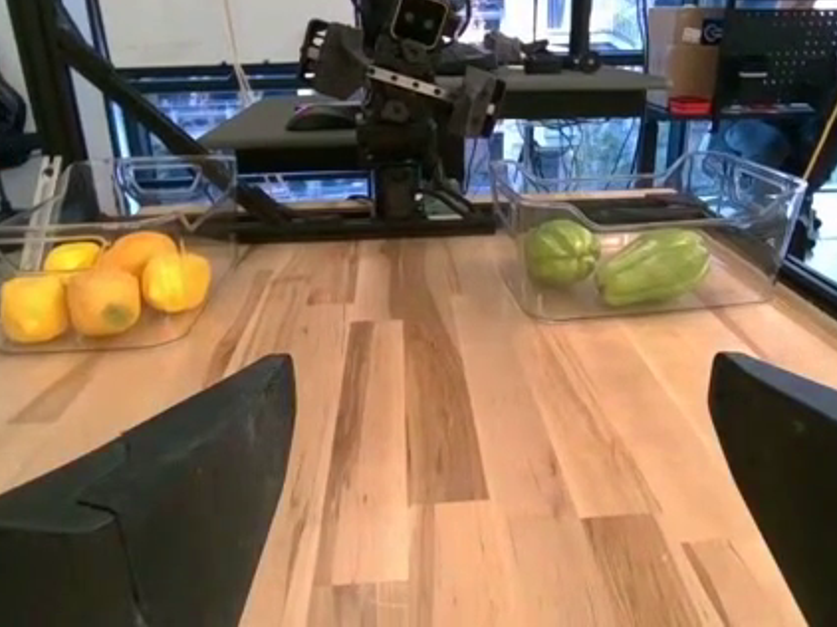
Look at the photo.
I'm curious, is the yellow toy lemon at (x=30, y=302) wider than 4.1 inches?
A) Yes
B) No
B
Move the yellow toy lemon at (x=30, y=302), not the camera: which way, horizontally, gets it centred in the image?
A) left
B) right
B
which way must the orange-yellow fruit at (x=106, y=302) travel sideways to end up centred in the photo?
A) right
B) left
A
